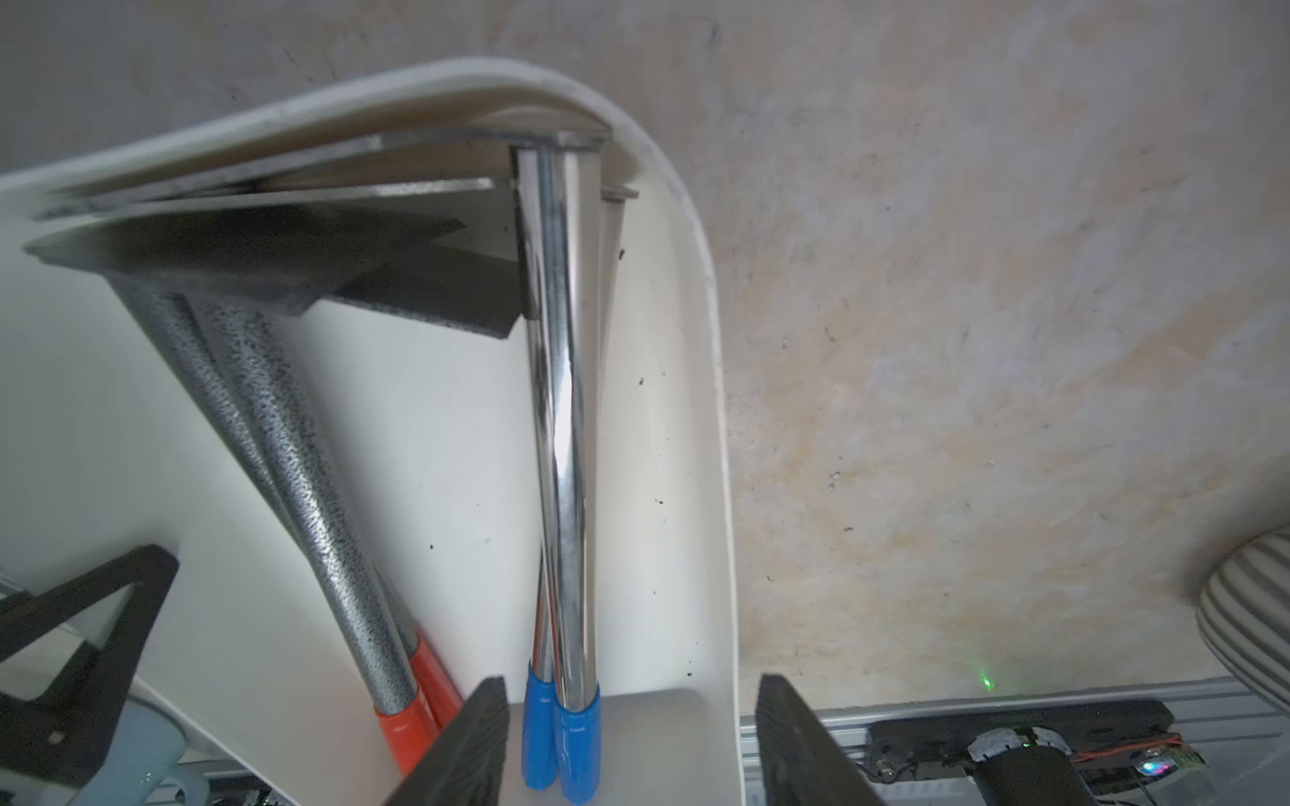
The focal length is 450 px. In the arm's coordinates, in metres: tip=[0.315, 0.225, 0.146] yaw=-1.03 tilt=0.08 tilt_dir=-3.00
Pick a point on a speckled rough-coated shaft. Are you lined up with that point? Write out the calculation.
Speckled rough-coated shaft: pixel (244, 340)
Where the gripper would land: (650, 384)
Error right in the image ≈ -0.137 m
Error up in the image ≈ 0.036 m
Image right, in the arm's axes = (cos(yaw), sin(yaw)) = (cos(-1.03), sin(-1.03)) = (0.515, -0.857)
Image up, in the arm's axes = (-sin(yaw), cos(yaw)) = (0.857, 0.515)
Move = error right * image right + error up * image up = -0.137 * (0.515, -0.857) + 0.036 * (0.857, 0.515) = (-0.040, 0.136) m
Target = tip + move = (0.315, 0.225) + (-0.040, 0.136) = (0.275, 0.361) m
Length of the move = sqrt((-0.040)^2 + 0.136^2) = 0.142 m
Lined up (within 0.02 m)? 0.142 >= 0.02, so no
